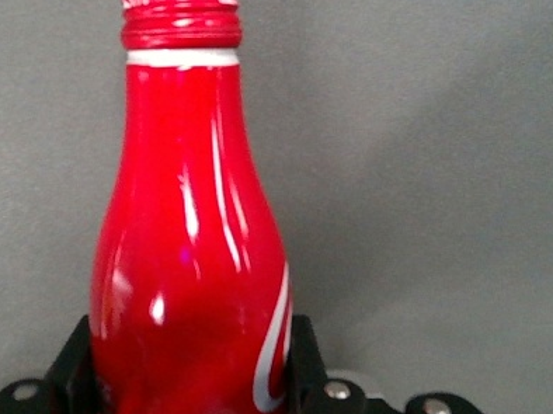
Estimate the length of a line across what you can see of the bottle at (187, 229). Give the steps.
Actual size ≈ 3.8 cm
Edge pixels: (101, 229), (277, 229)
Size in pixels = 277 - 101 = 176 px
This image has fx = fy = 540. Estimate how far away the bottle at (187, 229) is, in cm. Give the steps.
Distance from the camera = focal length × actual size / size in pixels = 540 × 3.8 / 176 = 11.7 cm
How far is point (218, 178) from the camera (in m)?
0.11
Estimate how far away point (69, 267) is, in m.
0.17
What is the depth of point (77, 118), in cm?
16.2
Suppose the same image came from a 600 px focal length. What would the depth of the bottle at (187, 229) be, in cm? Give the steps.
Distance from the camera = focal length × actual size / size in pixels = 600 × 3.8 / 176 = 13.0 cm
